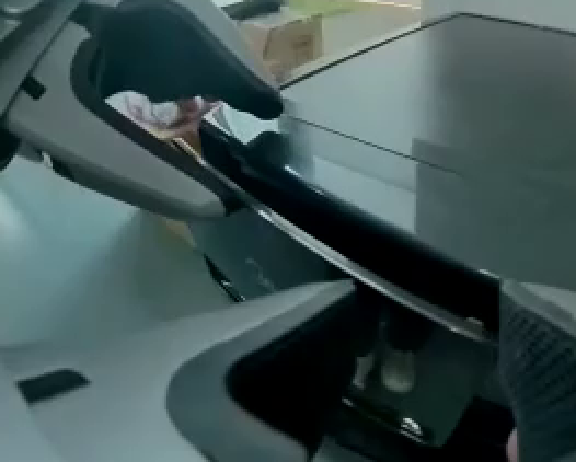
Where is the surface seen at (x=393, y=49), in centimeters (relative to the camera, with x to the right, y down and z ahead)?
(8.7, -16.5, 26.2)

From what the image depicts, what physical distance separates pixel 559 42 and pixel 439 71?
22.7cm

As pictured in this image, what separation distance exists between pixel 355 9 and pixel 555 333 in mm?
1460

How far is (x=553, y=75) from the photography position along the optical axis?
0.616 feet

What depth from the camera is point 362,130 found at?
168 mm

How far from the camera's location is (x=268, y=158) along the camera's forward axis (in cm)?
16.8

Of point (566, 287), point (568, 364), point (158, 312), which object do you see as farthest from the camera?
point (158, 312)

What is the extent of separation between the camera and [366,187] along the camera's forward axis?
14.3 centimetres

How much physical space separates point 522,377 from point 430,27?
384mm

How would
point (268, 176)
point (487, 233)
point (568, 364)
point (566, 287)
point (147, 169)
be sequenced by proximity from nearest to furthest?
point (568, 364), point (566, 287), point (487, 233), point (147, 169), point (268, 176)

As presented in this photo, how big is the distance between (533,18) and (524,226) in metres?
0.789

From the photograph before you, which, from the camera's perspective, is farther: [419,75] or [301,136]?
[419,75]

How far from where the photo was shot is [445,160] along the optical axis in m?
0.139

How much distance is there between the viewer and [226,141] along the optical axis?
0.648 feet

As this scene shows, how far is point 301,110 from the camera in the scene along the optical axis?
19.4cm

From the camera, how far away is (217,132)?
0.670 feet

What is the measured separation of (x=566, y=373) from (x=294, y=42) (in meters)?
1.207

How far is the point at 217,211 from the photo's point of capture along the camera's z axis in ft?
0.518

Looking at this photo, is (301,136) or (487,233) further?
(301,136)

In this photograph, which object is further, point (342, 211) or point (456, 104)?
point (456, 104)

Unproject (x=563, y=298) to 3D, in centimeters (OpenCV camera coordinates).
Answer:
(7.4, 2.5, 7.5)

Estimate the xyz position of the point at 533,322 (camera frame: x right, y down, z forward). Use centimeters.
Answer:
(6.3, 3.0, 7.7)

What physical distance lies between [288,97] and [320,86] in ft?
0.084
